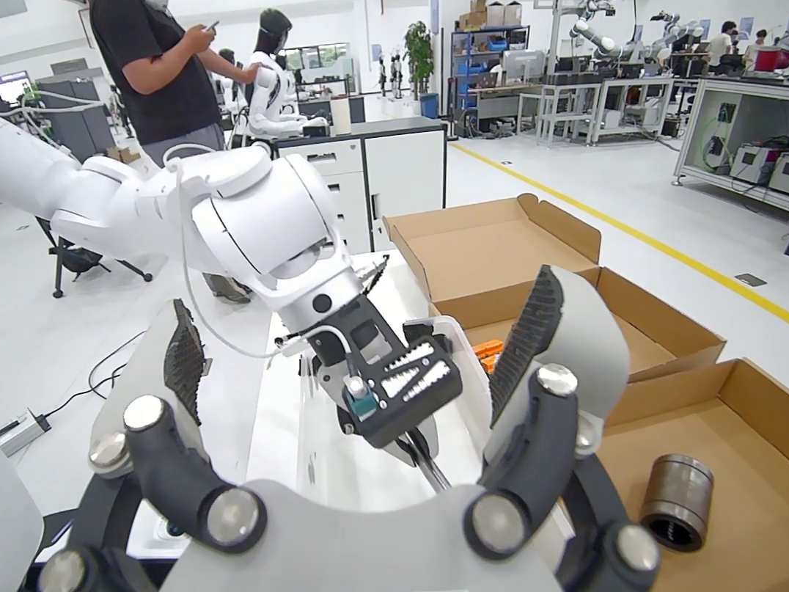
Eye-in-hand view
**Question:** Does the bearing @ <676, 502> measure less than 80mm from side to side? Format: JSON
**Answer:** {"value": true}

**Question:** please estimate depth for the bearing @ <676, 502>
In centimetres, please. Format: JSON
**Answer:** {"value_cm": 28.1}

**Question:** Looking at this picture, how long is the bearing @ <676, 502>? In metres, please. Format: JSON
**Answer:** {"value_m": 0.082}

